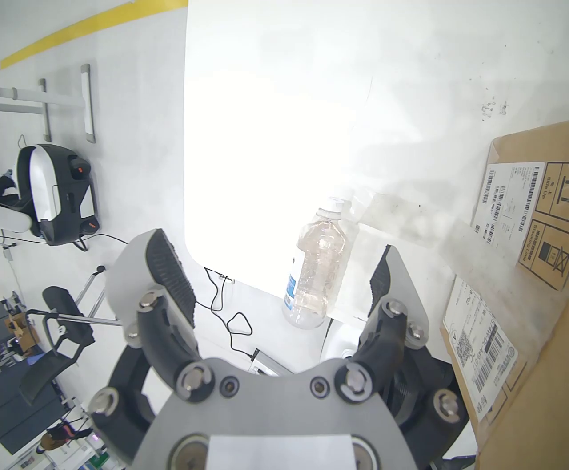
Tell me how far into the scene the surface at [433, 256] sits, measured from the camera. (Unit: cm) Number only.
25.7
What depth would a depth sensor at the camera report for the surface at [114, 220] (cm)? Number only.
149.4
Which of these is closer to the viewer: the surface at [89, 297] or the surface at [257, 195]?
surface at [257, 195]
Identify whichever of the surface at [173, 112] and the surface at [262, 234] lies farther from the camera.
surface at [173, 112]
How far apart, point to point, are the surface at [114, 220] and the surface at [262, 234] (cm)? Number only.
163.2
